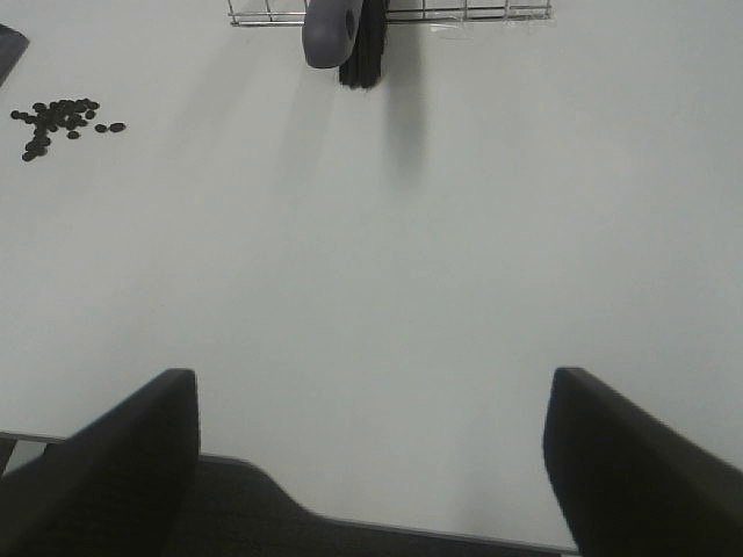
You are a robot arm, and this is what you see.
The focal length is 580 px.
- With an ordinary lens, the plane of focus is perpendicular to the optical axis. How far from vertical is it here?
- 59°
